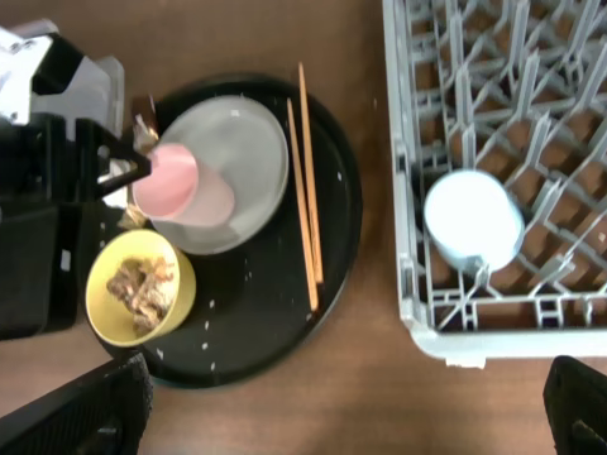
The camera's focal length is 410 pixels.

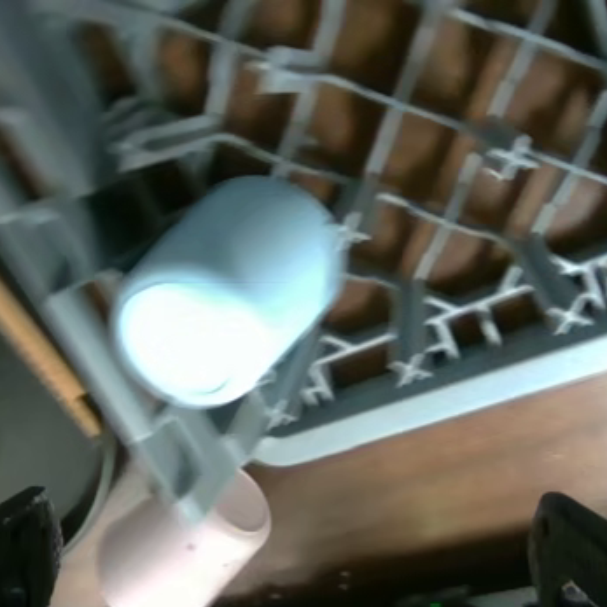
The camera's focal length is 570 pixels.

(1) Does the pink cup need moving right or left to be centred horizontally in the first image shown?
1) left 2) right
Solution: 2
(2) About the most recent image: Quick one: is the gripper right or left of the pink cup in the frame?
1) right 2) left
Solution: 1
